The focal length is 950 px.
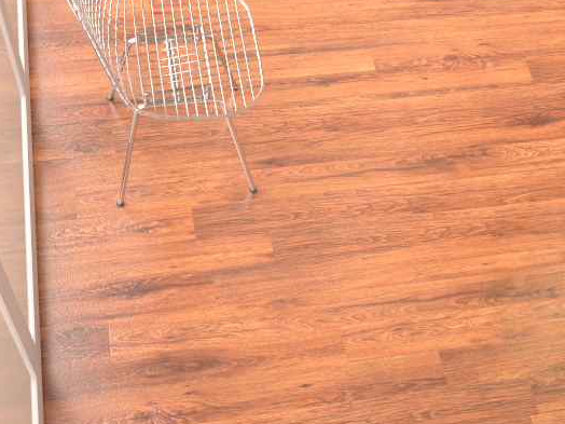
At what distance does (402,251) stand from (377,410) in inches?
22.2

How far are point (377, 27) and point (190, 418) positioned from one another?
170cm

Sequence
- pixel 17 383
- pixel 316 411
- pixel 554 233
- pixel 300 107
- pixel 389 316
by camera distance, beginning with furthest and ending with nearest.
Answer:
pixel 300 107 > pixel 554 233 > pixel 389 316 > pixel 316 411 > pixel 17 383

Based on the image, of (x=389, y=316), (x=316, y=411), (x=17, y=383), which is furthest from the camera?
(x=389, y=316)

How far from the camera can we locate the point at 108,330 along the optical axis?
9.57 ft

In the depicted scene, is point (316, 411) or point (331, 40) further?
point (331, 40)

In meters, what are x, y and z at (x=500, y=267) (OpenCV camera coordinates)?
(0.72, 0.18, 3.11)

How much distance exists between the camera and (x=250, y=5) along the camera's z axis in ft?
12.1

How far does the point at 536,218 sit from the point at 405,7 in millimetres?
1035

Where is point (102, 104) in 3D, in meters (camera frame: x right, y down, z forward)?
(-0.63, -0.38, 3.39)

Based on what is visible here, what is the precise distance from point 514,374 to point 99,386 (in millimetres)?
1262

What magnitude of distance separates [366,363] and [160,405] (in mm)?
635

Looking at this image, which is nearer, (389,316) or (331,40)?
(389,316)

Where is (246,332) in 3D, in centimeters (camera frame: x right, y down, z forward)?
(-11, 37, 294)

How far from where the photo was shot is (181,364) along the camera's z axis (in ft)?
9.41

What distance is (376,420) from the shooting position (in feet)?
9.19

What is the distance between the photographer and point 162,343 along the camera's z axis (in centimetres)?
290

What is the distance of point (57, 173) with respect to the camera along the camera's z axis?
322cm

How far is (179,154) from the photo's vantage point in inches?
129

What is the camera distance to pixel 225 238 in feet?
10.2

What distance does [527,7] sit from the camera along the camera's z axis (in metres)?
3.76

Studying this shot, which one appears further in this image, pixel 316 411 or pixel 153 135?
pixel 153 135

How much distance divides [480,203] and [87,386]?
1.43 metres
